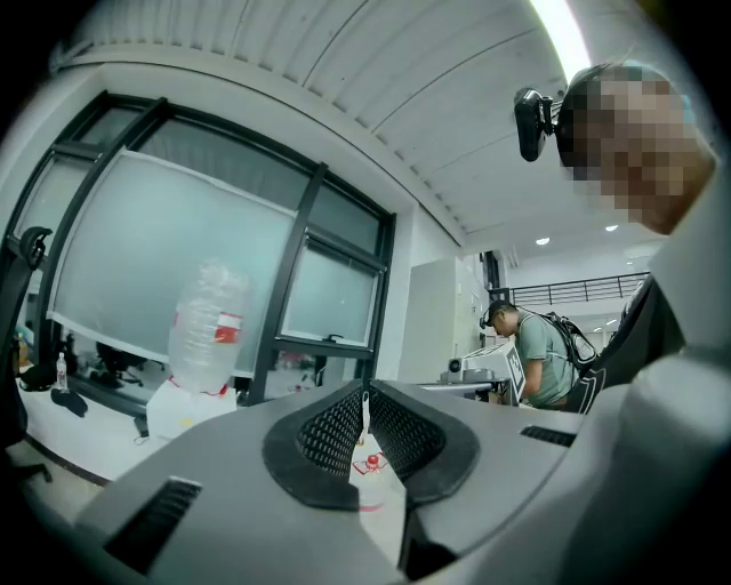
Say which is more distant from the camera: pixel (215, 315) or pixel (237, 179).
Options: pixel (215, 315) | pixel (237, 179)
pixel (237, 179)
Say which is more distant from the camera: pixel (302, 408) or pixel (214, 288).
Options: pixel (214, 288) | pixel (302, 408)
pixel (214, 288)
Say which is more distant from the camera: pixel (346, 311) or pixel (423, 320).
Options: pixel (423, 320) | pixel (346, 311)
pixel (346, 311)
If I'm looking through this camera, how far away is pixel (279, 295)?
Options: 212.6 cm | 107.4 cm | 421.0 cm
107.4 cm
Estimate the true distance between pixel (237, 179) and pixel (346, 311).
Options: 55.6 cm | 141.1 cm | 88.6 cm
141.1 cm
